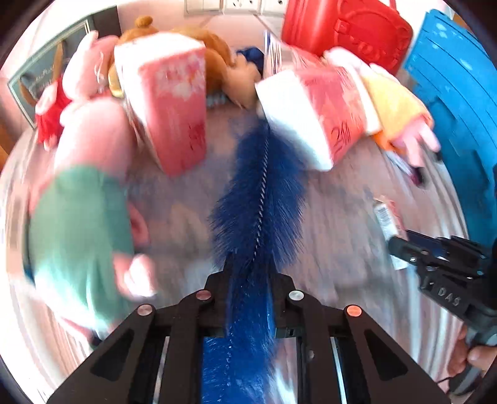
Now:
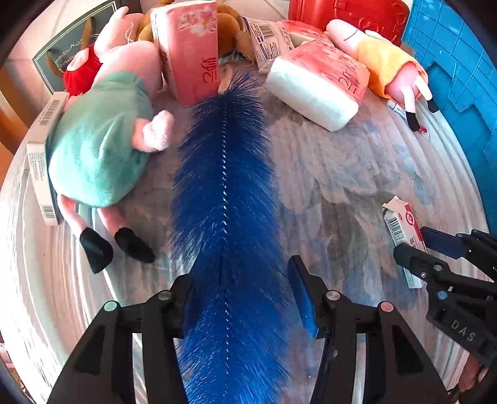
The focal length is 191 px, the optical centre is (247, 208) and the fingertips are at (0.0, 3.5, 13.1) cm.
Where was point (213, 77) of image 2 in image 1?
[202, 146]
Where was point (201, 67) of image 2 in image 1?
[187, 138]
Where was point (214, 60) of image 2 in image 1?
[202, 126]
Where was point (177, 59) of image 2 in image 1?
[154, 132]
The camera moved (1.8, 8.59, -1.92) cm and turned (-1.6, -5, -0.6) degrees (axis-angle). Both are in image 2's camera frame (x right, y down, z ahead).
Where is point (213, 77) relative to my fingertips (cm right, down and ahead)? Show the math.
Same point in image 1: (202, 146)
Lens distortion: too large to triangulate
Estimated depth ≈ 15.9 cm
Right of the camera ≈ -3.5 cm
Down from the camera ≈ -13.3 cm
Offset = (right, down, depth) - fingertips = (-3.5, -13.3, 15.9) - (0.0, 3.5, 13.1) = (-3.5, -16.8, 2.8) cm
Between the fingers? no
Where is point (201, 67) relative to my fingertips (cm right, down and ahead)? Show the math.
Same point in image 1: (187, 138)
Lens distortion: too large to triangulate
Estimated depth ≈ 14.2 cm
Right of the camera ≈ -4.4 cm
Down from the camera ≈ -13.3 cm
Offset = (right, down, depth) - fingertips = (-4.4, -13.3, 14.2) - (0.0, 3.5, 13.1) = (-4.4, -16.8, 1.1) cm
Between the fingers? no
